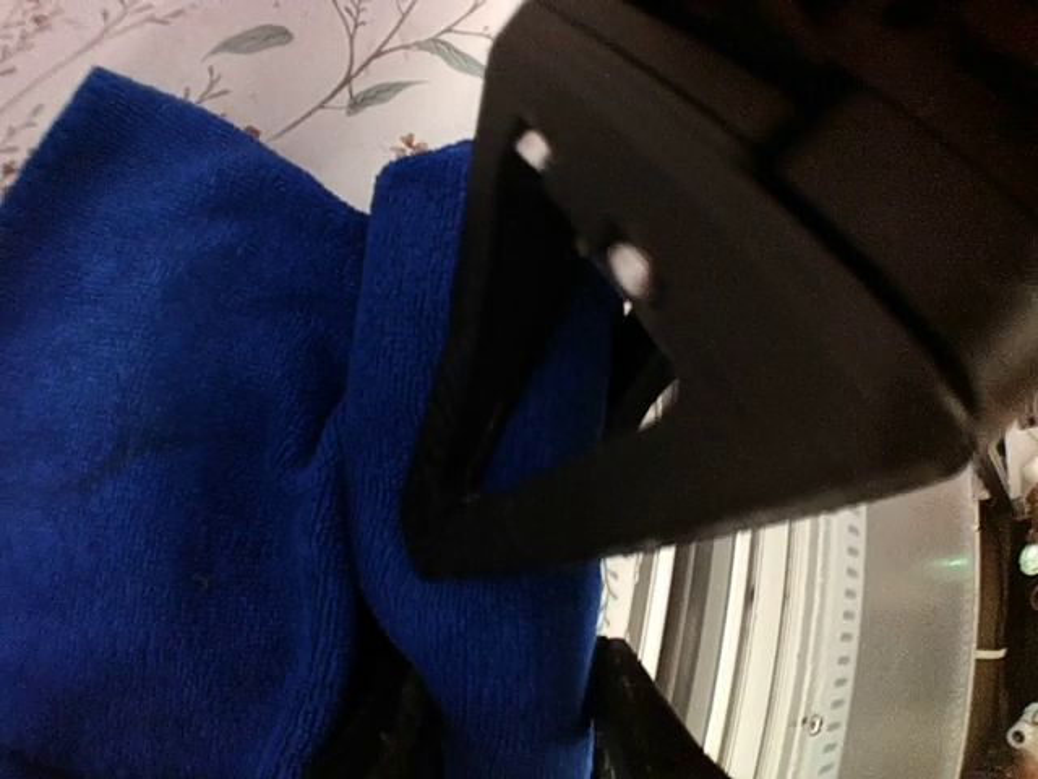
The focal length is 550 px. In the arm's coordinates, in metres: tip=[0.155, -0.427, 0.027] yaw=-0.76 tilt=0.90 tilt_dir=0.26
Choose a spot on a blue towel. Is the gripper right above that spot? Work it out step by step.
Blue towel: at (177, 406)
Going straight down, the gripper lands at: (515, 661)
Error right in the picture ≈ -0.062 m
Error up in the picture ≈ 0.045 m
Picture right, in the arm's axes = (cos(yaw), sin(yaw)) = (cos(-0.76), sin(-0.76)) = (0.725, -0.689)
Picture up, in the arm's axes = (-sin(yaw), cos(yaw)) = (0.689, 0.725)
Move = error right × picture right + error up × picture up = -0.062 × (0.725, -0.689) + 0.045 × (0.689, 0.725) = (-0.014, 0.075) m
Goal = tip + move = (0.155, -0.427) + (-0.014, 0.075) = (0.141, -0.352) m
Distance to move = √((-0.014)² + 0.075²) = 0.076 m
Lined up (within 0.02 m)? 0.076 ≥ 0.02, so no
